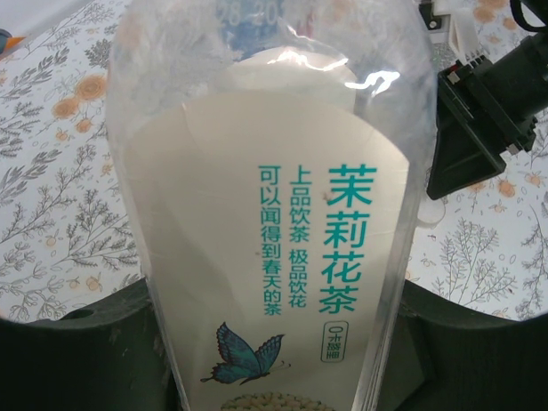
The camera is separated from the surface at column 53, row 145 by 40.7 centimeters.
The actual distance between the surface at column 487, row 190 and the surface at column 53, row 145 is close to 50.7 centimeters.
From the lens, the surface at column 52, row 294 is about 34.1 centimeters away.
